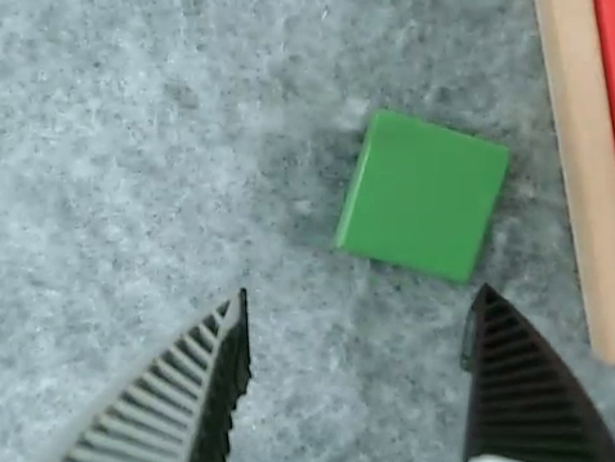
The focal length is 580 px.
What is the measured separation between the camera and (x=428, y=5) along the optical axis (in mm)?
136

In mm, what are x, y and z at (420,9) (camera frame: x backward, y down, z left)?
(-136, -51, -26)

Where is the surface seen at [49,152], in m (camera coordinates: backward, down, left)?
(-0.137, -0.018, 0.060)

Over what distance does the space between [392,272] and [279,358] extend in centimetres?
3.5

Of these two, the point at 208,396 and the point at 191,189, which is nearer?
the point at 208,396

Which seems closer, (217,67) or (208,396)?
(208,396)

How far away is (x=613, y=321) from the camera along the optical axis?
0.462 feet

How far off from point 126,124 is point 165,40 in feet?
0.069

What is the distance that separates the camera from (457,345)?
0.480 feet

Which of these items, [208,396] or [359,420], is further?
[359,420]

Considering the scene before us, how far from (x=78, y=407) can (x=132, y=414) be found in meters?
0.065

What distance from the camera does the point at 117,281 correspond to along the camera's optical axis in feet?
0.468

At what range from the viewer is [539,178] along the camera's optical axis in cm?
14.3

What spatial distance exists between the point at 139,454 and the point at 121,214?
0.070 meters

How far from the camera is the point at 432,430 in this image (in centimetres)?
15.1

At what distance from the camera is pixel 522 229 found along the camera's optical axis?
0.144m

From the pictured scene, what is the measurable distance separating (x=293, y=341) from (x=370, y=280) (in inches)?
0.97

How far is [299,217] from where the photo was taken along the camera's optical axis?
141 millimetres

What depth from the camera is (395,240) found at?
134mm

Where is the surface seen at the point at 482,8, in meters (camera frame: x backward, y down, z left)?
(-0.137, -0.052, -0.041)

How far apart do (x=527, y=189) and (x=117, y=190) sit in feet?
0.323
